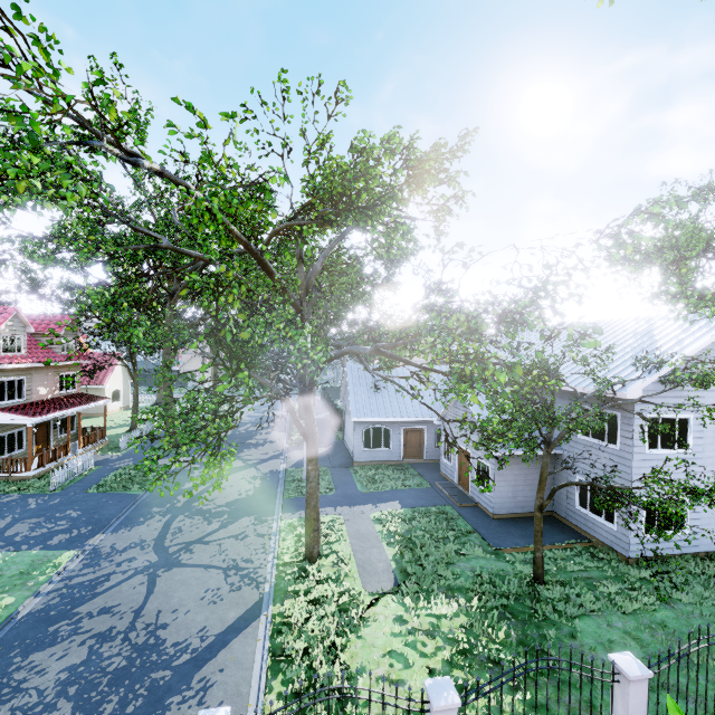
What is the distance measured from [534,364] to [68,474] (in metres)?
24.0

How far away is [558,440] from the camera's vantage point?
11.2 meters

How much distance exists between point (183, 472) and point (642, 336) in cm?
2527

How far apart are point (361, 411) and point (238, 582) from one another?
12.7 metres

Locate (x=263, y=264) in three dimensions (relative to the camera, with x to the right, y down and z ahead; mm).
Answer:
(-2665, -2634, 10094)

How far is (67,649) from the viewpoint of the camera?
29.4 feet

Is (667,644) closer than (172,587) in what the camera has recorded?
Yes

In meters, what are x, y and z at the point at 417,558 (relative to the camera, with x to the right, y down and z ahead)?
(2.14, 7.17, 12.78)

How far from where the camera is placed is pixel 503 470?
631 inches

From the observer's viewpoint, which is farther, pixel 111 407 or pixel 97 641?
pixel 111 407

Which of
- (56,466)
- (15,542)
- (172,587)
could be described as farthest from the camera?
(56,466)

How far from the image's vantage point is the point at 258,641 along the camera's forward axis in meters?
9.38

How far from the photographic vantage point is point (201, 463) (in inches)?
936

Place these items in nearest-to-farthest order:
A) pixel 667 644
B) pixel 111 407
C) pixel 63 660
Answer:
pixel 63 660, pixel 667 644, pixel 111 407

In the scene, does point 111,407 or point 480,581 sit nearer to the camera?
point 480,581

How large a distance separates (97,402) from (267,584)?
2102 cm

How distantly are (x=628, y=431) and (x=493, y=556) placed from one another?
6.65 meters

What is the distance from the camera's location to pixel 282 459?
25.0 meters

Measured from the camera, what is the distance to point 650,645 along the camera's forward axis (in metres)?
9.16

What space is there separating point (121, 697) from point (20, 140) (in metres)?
12.7

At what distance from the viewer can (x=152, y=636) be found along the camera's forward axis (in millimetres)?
9430

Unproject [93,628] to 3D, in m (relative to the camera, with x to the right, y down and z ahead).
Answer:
(-7.14, 7.32, 9.66)

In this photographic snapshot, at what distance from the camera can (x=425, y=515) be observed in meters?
16.3
